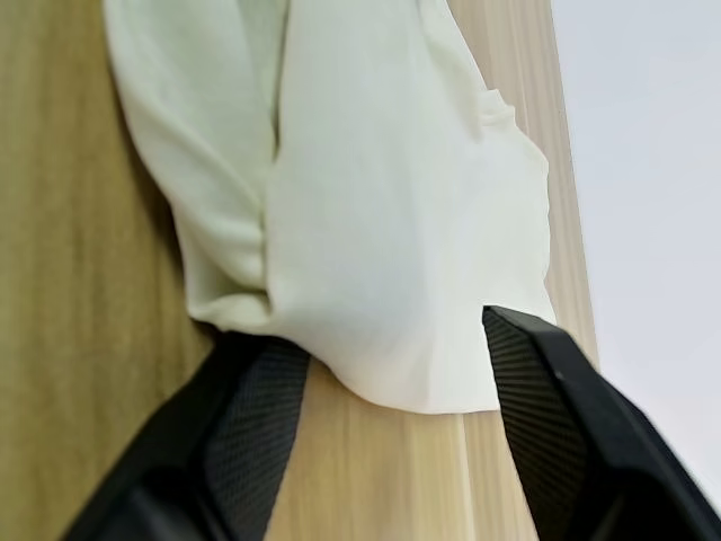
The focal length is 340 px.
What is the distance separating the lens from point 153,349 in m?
0.07

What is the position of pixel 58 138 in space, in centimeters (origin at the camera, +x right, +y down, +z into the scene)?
(-6.3, -3.1, 6.9)

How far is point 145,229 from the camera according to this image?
0.251 ft

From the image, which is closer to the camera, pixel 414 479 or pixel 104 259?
pixel 104 259

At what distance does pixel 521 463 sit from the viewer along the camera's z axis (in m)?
0.07

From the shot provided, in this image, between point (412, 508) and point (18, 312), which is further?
point (412, 508)

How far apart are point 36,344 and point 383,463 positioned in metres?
0.11

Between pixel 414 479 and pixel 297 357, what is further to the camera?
pixel 414 479

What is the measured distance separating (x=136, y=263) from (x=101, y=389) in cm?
2.8

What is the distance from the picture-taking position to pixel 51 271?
0.223 feet

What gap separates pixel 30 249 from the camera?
0.218 feet

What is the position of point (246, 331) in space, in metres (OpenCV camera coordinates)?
(-0.024, 0.008, 0.068)

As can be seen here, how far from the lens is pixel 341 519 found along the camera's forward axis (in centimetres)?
11.2

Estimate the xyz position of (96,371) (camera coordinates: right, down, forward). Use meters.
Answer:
(-0.057, 0.017, 0.071)

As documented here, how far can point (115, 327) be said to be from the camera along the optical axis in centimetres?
7.2

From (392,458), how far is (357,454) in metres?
0.02

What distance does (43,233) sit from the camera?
0.07m

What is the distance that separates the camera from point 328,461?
111 mm

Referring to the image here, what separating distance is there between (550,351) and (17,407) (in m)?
0.11
